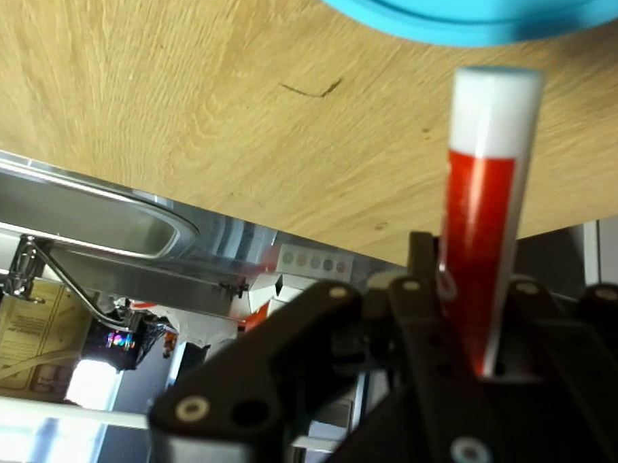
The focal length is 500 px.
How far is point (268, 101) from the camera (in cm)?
31.0
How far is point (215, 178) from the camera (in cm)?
44.2
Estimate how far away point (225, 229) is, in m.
0.663
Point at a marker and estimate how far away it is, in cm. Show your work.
Location: (481, 225)
Edge pixels: (444, 215), (518, 224)
Span in pixels = sqrt((518 - 444)^2 + (224 - 215)^2) = 75 px
True span ≈ 1.7 cm
Distance from the camera = focal length * true span / span in pixels = 500 * 1.7 / 75 = 11.3 cm
